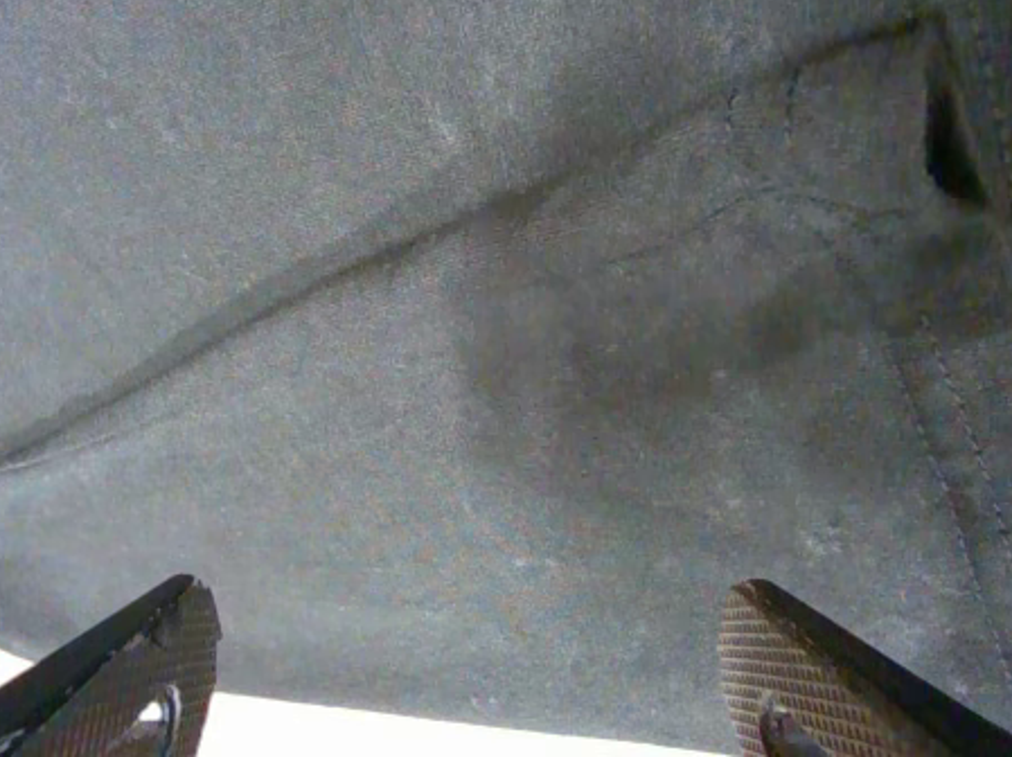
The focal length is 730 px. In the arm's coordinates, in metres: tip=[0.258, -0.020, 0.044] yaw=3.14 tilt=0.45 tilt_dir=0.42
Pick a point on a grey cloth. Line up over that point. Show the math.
Grey cloth: at (469, 294)
Spot straight below the gripper: (583, 388)
Offset right in the image ≈ -0.023 m
Offset up in the image ≈ 0.015 m
Image right, in the arm's axes = (cos(yaw), sin(yaw)) = (cos(3.14), sin(3.14)) = (-1.000, 0.002)
Image up, in the arm's axes = (-sin(yaw), cos(yaw)) = (-0.002, -1.000)
Move = offset right * image right + offset up * image up = -0.023 * (-1.000, 0.002) + 0.015 * (-0.002, -1.000) = (0.023, -0.015) m
New position = tip + move = (0.258, -0.020) + (0.023, -0.015) = (0.281, -0.035) m
Length of the move = sqrt(0.023^2 + (-0.015)^2) = 0.027 m
Lined up to begin with (within 0.02 m)? 0.027 >= 0.02, so no
